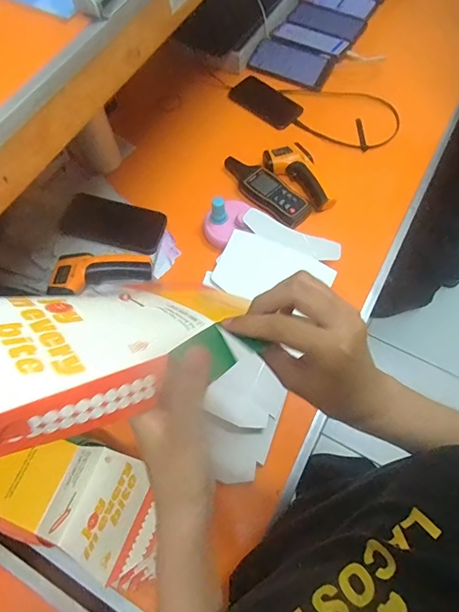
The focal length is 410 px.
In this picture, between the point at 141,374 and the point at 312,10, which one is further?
the point at 312,10

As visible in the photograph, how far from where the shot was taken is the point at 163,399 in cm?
26.5

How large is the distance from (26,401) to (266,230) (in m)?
0.51

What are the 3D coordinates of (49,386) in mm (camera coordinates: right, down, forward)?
(-94, 42, 216)

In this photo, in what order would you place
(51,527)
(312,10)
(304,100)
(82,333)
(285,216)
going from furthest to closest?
(312,10), (304,100), (285,216), (51,527), (82,333)

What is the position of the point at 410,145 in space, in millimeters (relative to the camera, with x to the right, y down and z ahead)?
(346, -306, 790)

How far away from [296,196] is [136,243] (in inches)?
11.23

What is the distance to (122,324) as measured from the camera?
27.2cm

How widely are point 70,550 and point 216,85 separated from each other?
32.47 inches

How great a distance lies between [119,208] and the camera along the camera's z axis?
2.294 ft

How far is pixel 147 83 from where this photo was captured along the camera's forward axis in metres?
0.82

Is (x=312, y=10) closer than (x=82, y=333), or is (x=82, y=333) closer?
(x=82, y=333)

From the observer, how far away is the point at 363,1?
0.95 metres

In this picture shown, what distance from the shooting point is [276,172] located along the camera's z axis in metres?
0.74

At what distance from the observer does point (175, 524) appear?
0.26 m

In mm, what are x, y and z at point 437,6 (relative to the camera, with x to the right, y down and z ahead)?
(585, -843, 1165)

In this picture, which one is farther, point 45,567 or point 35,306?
point 45,567

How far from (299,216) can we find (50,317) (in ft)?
1.68

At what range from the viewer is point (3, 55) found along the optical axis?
644 millimetres

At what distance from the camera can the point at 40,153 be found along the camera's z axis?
0.38m

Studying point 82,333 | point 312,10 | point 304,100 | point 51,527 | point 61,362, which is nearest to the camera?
point 61,362

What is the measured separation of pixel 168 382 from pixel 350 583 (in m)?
0.16

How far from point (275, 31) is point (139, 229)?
579 millimetres
